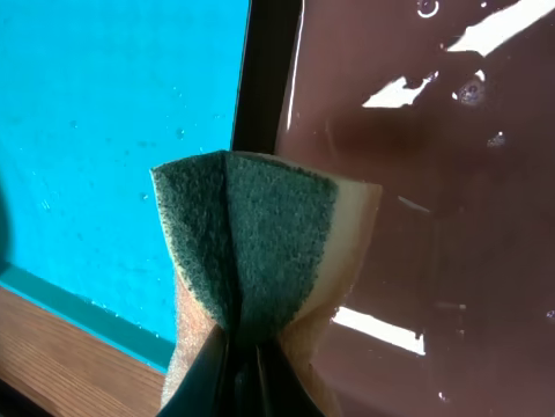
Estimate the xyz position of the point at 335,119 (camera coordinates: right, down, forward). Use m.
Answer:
(0.027, -0.042, 0.182)

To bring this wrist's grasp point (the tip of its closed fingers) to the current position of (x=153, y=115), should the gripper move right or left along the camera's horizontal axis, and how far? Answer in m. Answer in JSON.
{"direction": "left", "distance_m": 0.066}

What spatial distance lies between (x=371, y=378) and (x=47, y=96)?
27.8 cm

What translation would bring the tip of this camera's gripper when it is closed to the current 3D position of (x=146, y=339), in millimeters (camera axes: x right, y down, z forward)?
(-89, 64, 178)

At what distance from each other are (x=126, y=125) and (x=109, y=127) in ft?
0.05

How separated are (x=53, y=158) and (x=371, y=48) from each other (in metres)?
0.23

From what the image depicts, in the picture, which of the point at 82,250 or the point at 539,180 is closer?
the point at 539,180

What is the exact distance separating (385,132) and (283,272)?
111 millimetres

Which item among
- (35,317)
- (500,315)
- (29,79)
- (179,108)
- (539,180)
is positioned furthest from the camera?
(35,317)

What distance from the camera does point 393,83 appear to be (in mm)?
170

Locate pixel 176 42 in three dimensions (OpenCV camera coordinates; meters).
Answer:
(-0.056, -0.092, 0.202)

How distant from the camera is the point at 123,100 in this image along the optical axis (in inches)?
8.89

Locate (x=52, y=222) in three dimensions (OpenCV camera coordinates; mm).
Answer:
(-181, 12, 284)

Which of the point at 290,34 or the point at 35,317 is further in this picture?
the point at 35,317

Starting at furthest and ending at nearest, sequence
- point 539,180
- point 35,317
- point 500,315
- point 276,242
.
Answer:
point 35,317 > point 500,315 > point 539,180 > point 276,242

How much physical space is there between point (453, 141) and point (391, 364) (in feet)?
0.40

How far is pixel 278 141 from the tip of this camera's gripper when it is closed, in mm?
123

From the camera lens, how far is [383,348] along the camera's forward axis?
0.685 ft

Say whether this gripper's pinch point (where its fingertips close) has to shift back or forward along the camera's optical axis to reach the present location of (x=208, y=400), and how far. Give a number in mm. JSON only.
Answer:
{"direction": "back", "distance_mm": 35}

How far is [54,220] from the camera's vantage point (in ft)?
0.93

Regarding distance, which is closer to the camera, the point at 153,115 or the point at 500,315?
the point at 500,315

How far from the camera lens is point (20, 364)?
1.214ft

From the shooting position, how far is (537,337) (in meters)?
0.18

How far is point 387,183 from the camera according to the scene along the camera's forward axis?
18.3cm

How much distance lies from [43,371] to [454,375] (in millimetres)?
371

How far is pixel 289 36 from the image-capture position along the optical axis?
6.94 inches

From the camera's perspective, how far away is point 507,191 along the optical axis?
167 mm
